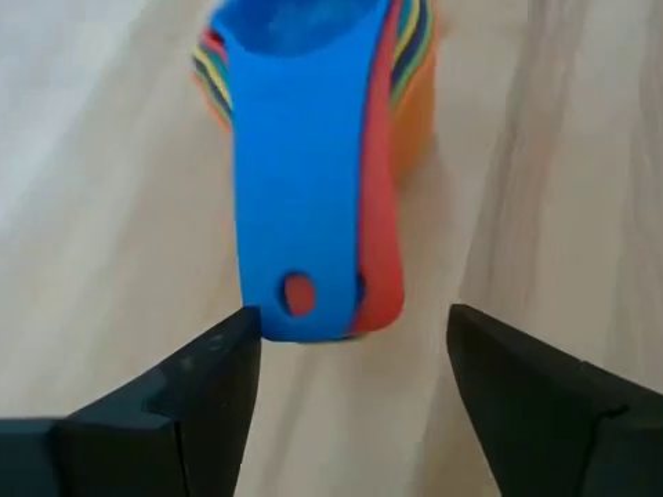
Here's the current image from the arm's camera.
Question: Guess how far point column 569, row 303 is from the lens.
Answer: 148 millimeters

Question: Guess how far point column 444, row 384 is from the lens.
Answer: 146 millimeters

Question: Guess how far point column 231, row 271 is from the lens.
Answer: 183 millimeters

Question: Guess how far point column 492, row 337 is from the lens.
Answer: 86 millimeters

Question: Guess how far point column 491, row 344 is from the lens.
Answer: 84 millimeters

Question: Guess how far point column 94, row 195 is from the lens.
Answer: 223 millimeters

